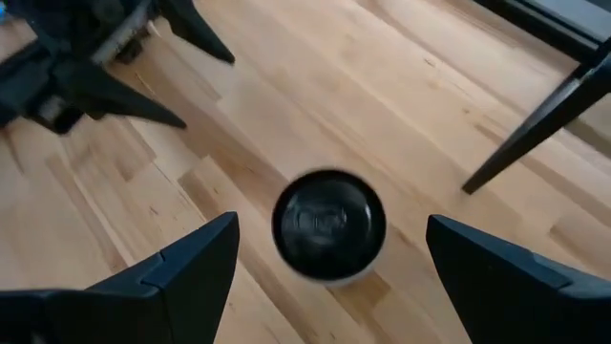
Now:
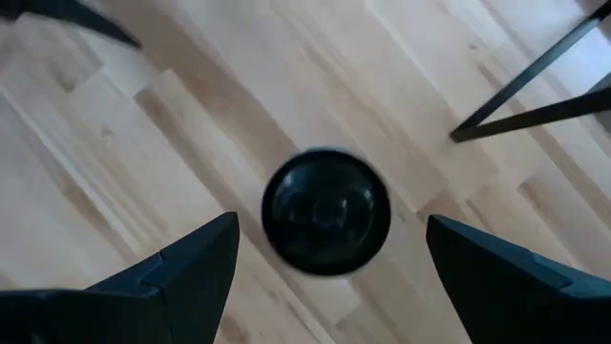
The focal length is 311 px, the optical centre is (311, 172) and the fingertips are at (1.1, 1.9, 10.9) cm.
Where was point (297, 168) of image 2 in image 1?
[301, 188]
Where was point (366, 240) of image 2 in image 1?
[365, 246]
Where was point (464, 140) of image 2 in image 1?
[476, 190]
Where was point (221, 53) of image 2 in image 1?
[250, 139]
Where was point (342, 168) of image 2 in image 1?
[340, 185]
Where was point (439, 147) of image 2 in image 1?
[453, 200]
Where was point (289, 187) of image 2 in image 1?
[296, 204]
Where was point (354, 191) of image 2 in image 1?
[352, 203]
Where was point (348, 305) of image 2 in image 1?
out of view
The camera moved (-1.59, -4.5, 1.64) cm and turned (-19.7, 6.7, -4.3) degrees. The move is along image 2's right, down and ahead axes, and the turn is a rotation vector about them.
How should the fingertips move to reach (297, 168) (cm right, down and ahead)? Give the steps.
Same point in image 1: (301, 188)
Lens distortion: small
Without the rotation = (301, 188) rotated by (19.7, -6.7, 4.3) degrees = (266, 76)
Parallax in y = 76 - 168 = -92 px
Pixels from centre = 76 - 172 = -96 px
Depth = (focal length * move down - pixels from centre * move ahead) / parallax = (311 * (-4.5) - (-96) * 1.64) / (-92) = (-1399.5 - (-157.44)) / (-92) = -1242.06 / (-92) = 13.5 cm
Right of the camera = (x - centre x) * depth / focal length = (297 - 311) * 13.5 / 311 = -0.6 cm
Down from the camera = (y - centre y) * depth / focal length = (168 - 172) * 13.5 / 311 = -0.2 cm
Offset = (right, down, depth) - fingertips = (-0.6, -0.2, 13.5) - (1.1, 1.9, 10.9) = (-1.7, -2.1, 2.6) cm
Between the fingers? no
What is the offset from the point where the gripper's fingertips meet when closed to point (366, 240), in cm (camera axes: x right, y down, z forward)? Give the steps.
Same point in image 1: (365, 246)
Lens distortion: small
Without the rotation = (365, 246) rotated by (19.7, -6.7, 4.3) degrees = (325, 140)
Parallax in y = 140 - 240 = -100 px
Pixels from centre = 140 - 172 = -32 px
Depth = (focal length * move down - pixels from centre * move ahead) / parallax = (311 * (-4.5) - (-32) * 1.64) / (-100) = (-1399.5 - (-52.48)) / (-100) = -1347.02 / (-100) = 13.5 cm
Right of the camera = (x - centre x) * depth / focal length = (366 - 311) * 13.5 / 311 = 2.4 cm
Down from the camera = (y - centre y) * depth / focal length = (240 - 172) * 13.5 / 311 = 3.0 cm
Offset = (right, down, depth) - fingertips = (2.4, 3.0, 13.5) - (1.1, 1.9, 10.9) = (1.3, 1.1, 2.6) cm
Between the fingers? no
